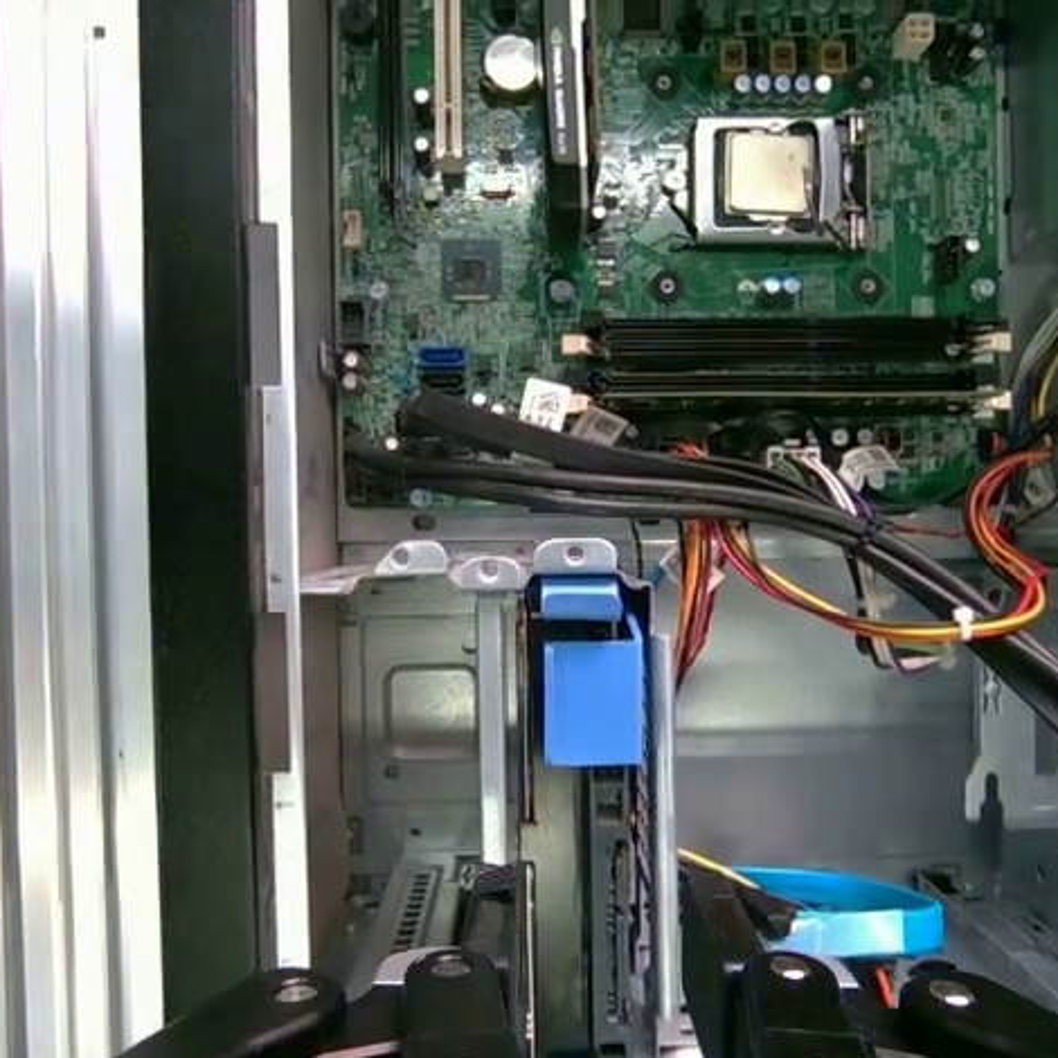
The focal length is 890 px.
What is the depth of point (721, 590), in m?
0.34
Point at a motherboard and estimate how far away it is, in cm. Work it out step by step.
Location: (644, 223)
Edges: (338, 250), (998, 250)
Span in the image = 998 - 338 = 660 px
Physical span ≈ 24.3 cm
Depth = focal length * physical span / span in the image = 890 * 24.3 / 660 = 32.8 cm
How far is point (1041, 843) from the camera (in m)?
0.31
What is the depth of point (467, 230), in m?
0.32
